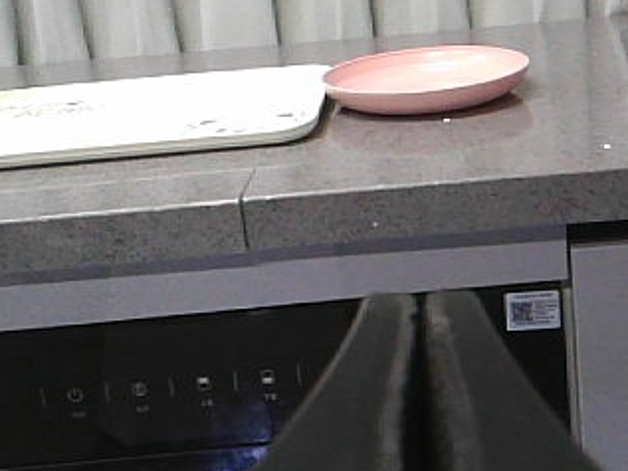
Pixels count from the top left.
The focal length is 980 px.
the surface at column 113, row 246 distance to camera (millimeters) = 701
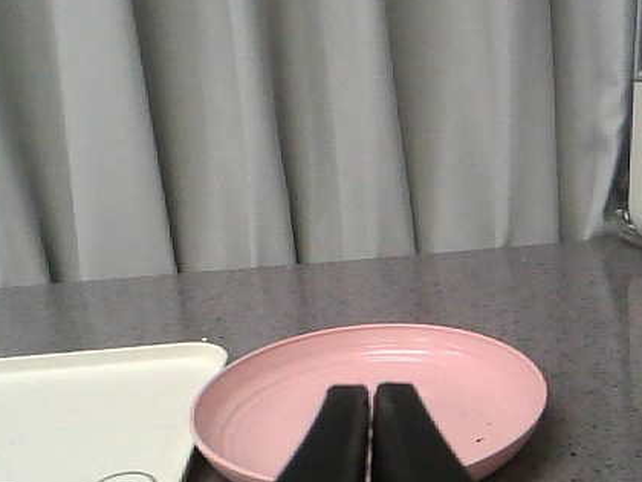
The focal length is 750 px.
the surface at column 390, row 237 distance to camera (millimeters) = 803
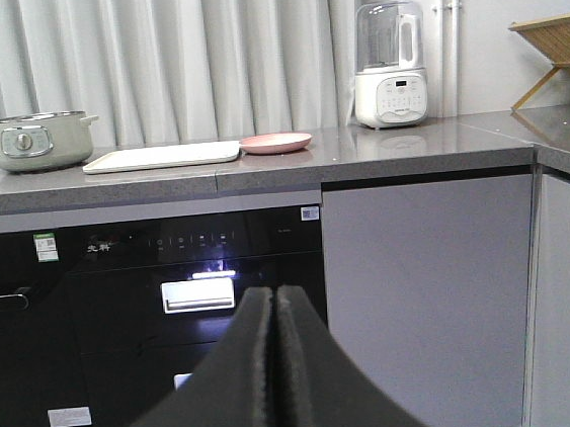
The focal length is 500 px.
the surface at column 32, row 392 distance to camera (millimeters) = 1216
